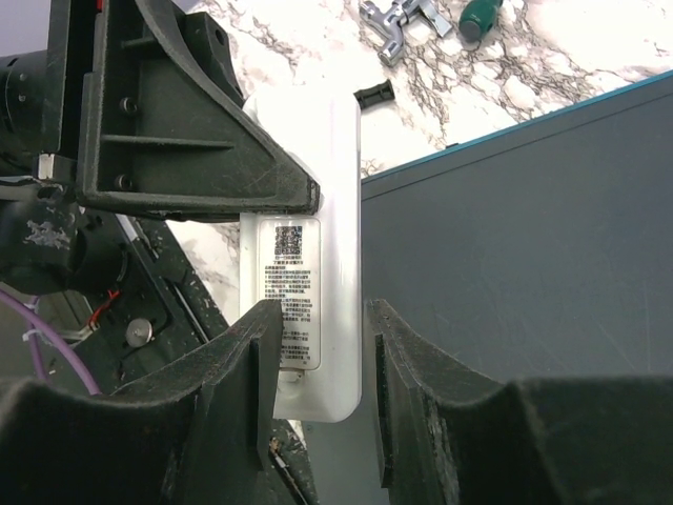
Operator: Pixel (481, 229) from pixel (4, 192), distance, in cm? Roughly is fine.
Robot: Approximately 38cm.
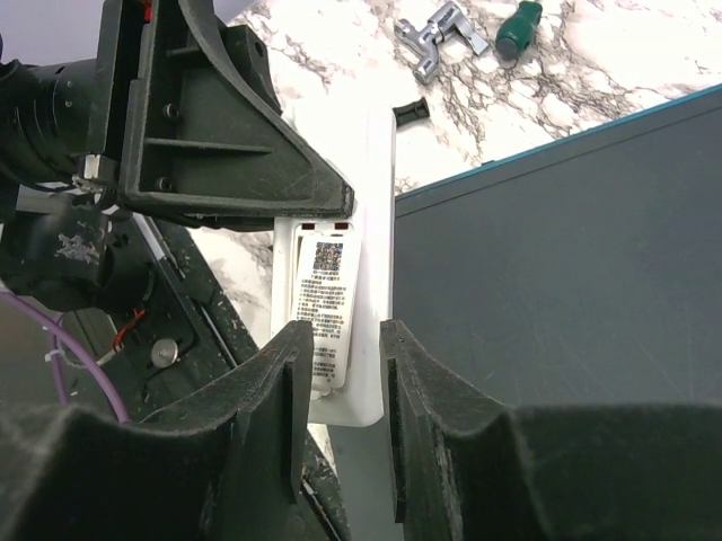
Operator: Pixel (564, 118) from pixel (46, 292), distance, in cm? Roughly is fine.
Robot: Approximately 48cm.
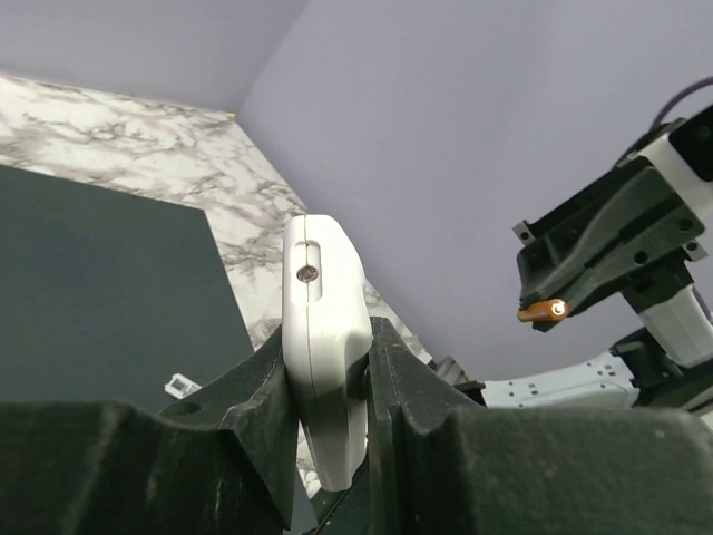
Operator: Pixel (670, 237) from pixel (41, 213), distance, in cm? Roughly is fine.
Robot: Approximately 56cm.
